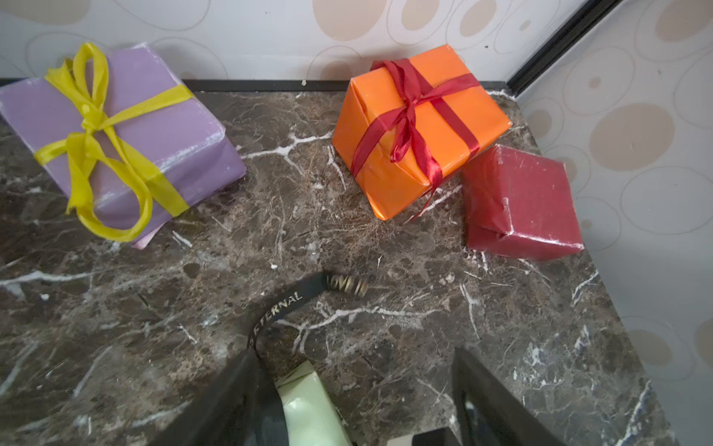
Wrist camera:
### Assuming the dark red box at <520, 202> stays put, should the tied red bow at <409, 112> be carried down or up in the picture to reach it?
Down

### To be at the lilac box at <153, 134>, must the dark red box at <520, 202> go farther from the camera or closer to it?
Closer

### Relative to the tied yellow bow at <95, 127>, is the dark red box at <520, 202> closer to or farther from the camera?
Farther

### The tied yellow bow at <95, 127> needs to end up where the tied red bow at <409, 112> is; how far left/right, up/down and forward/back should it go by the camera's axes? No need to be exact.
Right: 28 cm, then up: 4 cm, then forward: 6 cm

